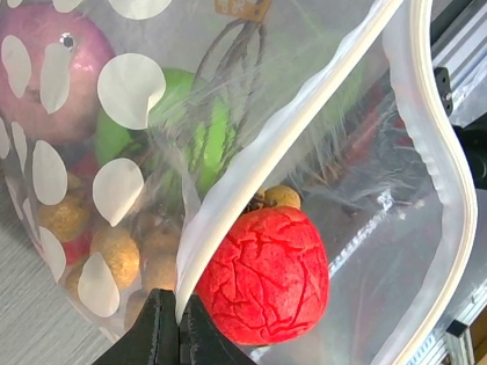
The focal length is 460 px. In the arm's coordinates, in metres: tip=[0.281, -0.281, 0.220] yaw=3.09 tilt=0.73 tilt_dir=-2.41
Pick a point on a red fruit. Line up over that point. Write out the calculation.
Red fruit: at (263, 285)
Where the gripper would land: (15, 173)
Offset right in the image ≈ 0.057 m
Offset up in the image ≈ -0.019 m
Image right, in the arm's axes = (cos(yaw), sin(yaw)) = (cos(3.09), sin(3.09)) = (-0.999, 0.052)
Image up, in the arm's axes = (-sin(yaw), cos(yaw)) = (-0.052, -0.999)
Move = offset right × image right + offset up × image up = 0.057 × (-0.999, 0.052) + (-0.019) × (-0.052, -0.999) = (-0.056, 0.022) m
Target = tip + move = (0.281, -0.281) + (-0.056, 0.022) = (0.225, -0.259) m
Length of the move = √((-0.056)² + 0.022²) = 0.060 m
Lined up before moving (within 0.02 m)? 0.060 ≥ 0.02, so no
